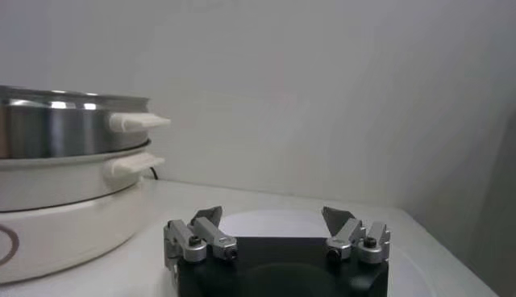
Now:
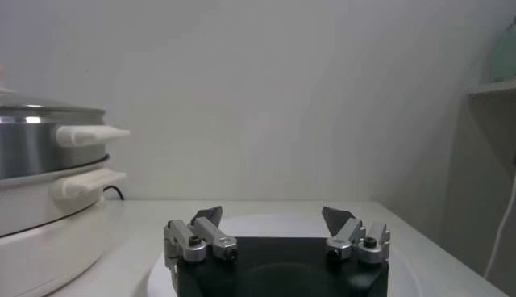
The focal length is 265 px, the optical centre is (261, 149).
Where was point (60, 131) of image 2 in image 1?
[112, 118]
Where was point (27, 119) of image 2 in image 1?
[85, 105]
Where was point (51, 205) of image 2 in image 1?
[101, 182]
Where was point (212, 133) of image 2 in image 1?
[245, 125]
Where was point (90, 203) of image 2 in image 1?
[132, 183]
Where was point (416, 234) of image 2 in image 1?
[442, 249]
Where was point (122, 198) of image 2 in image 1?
[157, 178]
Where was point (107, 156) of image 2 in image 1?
[149, 140]
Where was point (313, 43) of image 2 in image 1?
[355, 42]
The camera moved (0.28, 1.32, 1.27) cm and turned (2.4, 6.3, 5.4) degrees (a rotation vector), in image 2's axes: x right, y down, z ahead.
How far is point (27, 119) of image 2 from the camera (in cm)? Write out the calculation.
Match in image 1: (85, 105)
Lens distortion: small
With the camera's turn undone = (85, 105) rotated by (-2.4, -6.3, -5.4) degrees = (37, 133)
Shift in y = 133 - 119 = 14 px
Pixels from centre = 133 - 149 = -16 px
Depth = (focal length × move down - pixels from centre × move ahead) / shift = (265 × 1.32 - (-16) × 1.27) / 14 = (349.8 - (-20.32)) / 14 = 370.12 / 14 = 26.4 cm
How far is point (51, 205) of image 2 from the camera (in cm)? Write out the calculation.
Match in image 1: (101, 182)
Lens distortion: small
With the camera's turn undone = (101, 182) rotated by (-2.4, -6.3, -5.4) degrees = (62, 214)
Shift in x = 62 - 51 = 11 px
Pixels from centre = 62 - 261 = -199 px
Depth = (focal length × move right - pixels from centre × move ahead) / shift = (265 × 0.28 - (-199) × 1.27) / 11 = (74.2 - (-252.73)) / 11 = 326.93 / 11 = 29.7 cm
